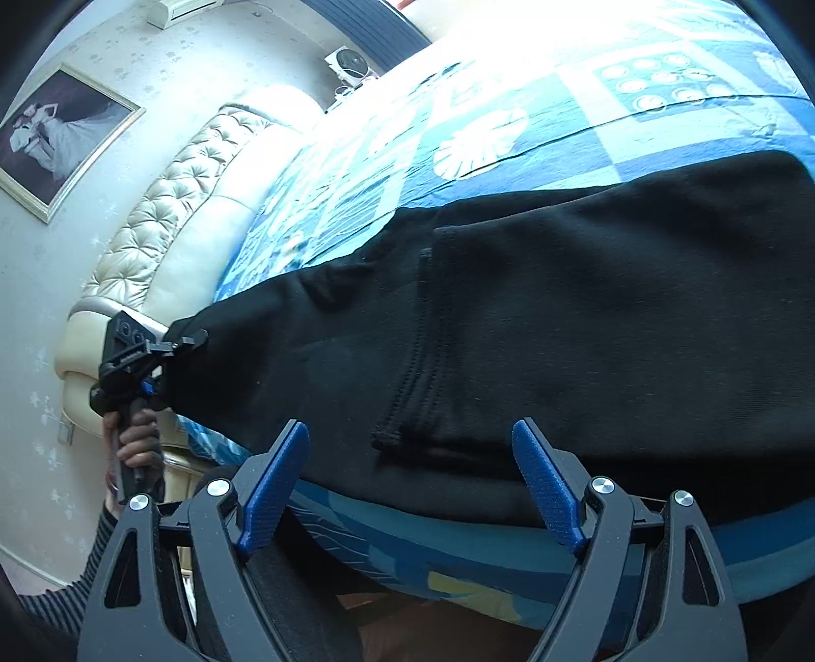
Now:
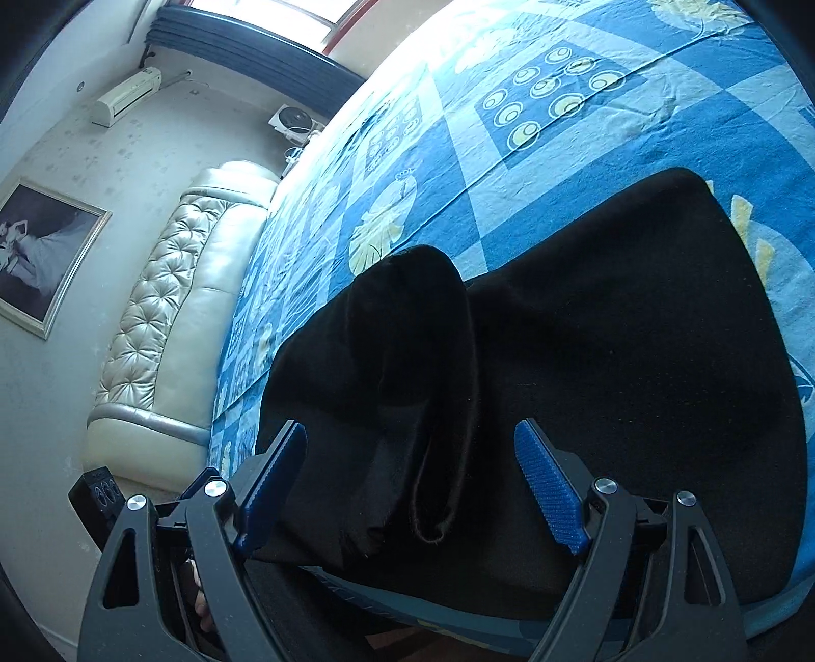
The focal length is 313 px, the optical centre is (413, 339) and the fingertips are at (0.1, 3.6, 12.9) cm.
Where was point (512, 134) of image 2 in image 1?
[638, 100]
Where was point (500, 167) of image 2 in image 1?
[629, 119]
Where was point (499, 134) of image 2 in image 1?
[624, 97]
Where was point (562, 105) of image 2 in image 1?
[685, 95]
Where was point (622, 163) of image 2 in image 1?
[740, 147]
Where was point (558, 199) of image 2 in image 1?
[689, 154]
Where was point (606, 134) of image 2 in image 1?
[725, 126]
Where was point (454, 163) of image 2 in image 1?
[574, 106]
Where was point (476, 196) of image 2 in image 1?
[604, 134]
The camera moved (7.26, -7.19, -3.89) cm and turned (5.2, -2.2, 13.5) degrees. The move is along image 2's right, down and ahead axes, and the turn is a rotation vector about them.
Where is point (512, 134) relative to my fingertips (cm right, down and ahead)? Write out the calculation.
Same point in image 1: (638, 100)
Lens distortion: too large to triangulate
Depth ≈ 21.5 cm
Right of the camera ≈ 8.5 cm
Down from the camera ≈ -17.6 cm
Offset = (right, down, depth) - fingertips = (8.5, -17.6, 21.5) - (0.1, 3.6, 12.9) = (8.4, -21.2, 8.6) cm
Would closing now pinch that exact spot? no
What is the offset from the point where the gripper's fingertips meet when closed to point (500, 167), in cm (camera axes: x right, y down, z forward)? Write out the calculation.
Same point in image 1: (629, 119)
Lens distortion: too large to triangulate
Depth ≈ 21.4 cm
Right of the camera ≈ 6.9 cm
Down from the camera ≈ -13.6 cm
Offset = (right, down, depth) - fingertips = (6.9, -13.6, 21.4) - (0.1, 3.6, 12.9) = (6.8, -17.2, 8.5) cm
Would closing now pinch that exact spot? no
